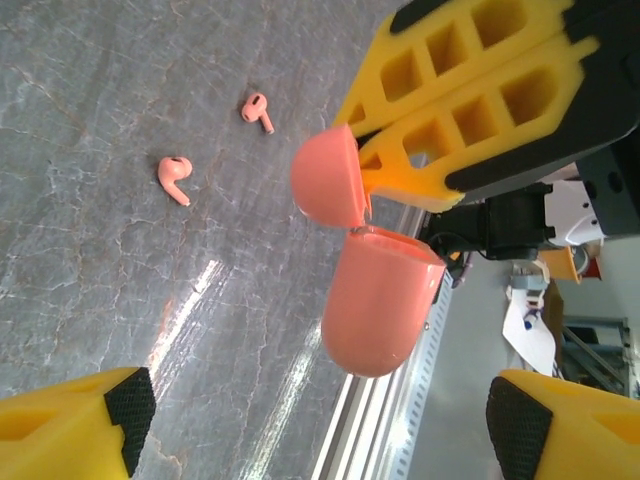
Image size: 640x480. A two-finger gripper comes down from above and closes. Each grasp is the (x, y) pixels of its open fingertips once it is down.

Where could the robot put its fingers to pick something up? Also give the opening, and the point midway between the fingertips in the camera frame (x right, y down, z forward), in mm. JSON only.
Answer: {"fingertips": [[230, 141], [272, 90]], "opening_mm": 66, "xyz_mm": [-48, -97, 303]}

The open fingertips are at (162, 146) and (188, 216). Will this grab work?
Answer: Yes

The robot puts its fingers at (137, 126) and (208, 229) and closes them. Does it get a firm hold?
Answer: Yes

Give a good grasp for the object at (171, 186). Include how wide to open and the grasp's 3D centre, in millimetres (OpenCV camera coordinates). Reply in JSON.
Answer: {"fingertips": [[121, 164], [213, 184]], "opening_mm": 62, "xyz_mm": [-91, -42, 250]}

